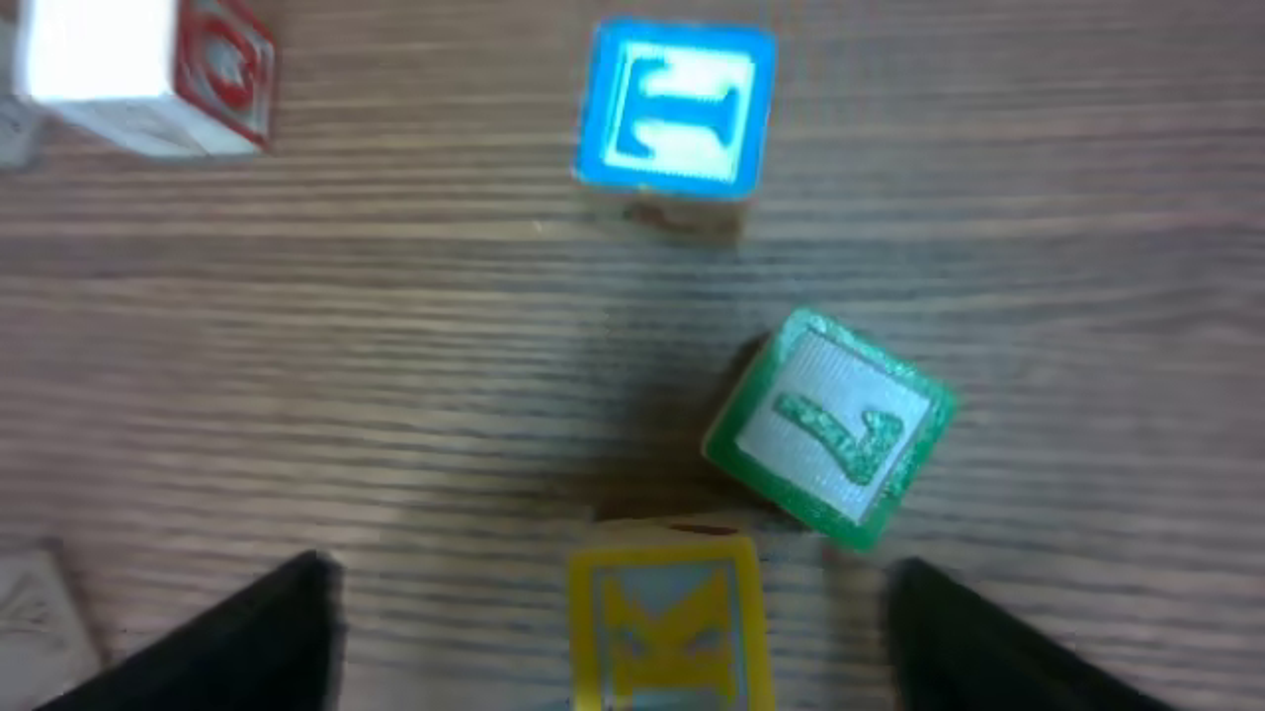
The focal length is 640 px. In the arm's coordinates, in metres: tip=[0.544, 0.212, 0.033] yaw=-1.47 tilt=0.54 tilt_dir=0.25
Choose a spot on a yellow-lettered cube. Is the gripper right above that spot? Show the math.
Yellow-lettered cube: at (663, 623)
Where the gripper would land: (628, 580)
Error right in the picture: about 0.005 m
Error up in the picture: about -0.007 m
Picture right, in the arm's axes = (cos(yaw), sin(yaw)) = (cos(-1.47), sin(-1.47)) = (0.101, -0.995)
Picture up, in the arm's axes = (-sin(yaw), cos(yaw)) = (0.995, 0.101)
Move = error right * picture right + error up * picture up = 0.005 * (0.101, -0.995) + (-0.007) * (0.995, 0.101) = (-0.006, -0.006) m
New position = tip + move = (0.544, 0.212) + (-0.006, -0.006) = (0.538, 0.206) m
Length of the move = sqrt((-0.006)^2 + (-0.006)^2) = 0.008 m
Lined up (within 0.02 m)? 0.008 < 0.02, so yes
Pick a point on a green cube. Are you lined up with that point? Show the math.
Green cube: at (831, 427)
Where the gripper would land: (628, 580)
Error right in the picture: about 0.032 m
Error up in the picture: about 0.024 m
Picture right, in the arm's axes = (cos(yaw), sin(yaw)) = (cos(-1.47), sin(-1.47)) = (0.101, -0.995)
Picture up, in the arm's axes = (-sin(yaw), cos(yaw)) = (0.995, 0.101)
Move = error right * picture right + error up * picture up = 0.032 * (0.101, -0.995) + 0.024 * (0.995, 0.101) = (0.027, -0.029) m
New position = tip + move = (0.544, 0.212) + (0.027, -0.029) = (0.571, 0.183) m
Length of the move = sqrt(0.027^2 + (-0.029)^2) = 0.040 m
Lined up (within 0.02 m)? 0.040 >= 0.02, so no
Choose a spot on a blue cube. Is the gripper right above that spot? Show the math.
Blue cube: at (674, 109)
Where the gripper would land: (628, 580)
Error right in the picture: about 0.008 m
Error up in the picture: about 0.077 m
Picture right, in the arm's axes = (cos(yaw), sin(yaw)) = (cos(-1.47), sin(-1.47)) = (0.101, -0.995)
Picture up, in the arm's axes = (-sin(yaw), cos(yaw)) = (0.995, 0.101)
Move = error right * picture right + error up * picture up = 0.008 * (0.101, -0.995) + 0.077 * (0.995, 0.101) = (0.077, 0.000) m
New position = tip + move = (0.544, 0.212) + (0.077, 0.000) = (0.621, 0.212) m
Length of the move = sqrt(0.077^2 + 0.000^2) = 0.077 m
Lined up (within 0.02 m)? 0.077 >= 0.02, so no
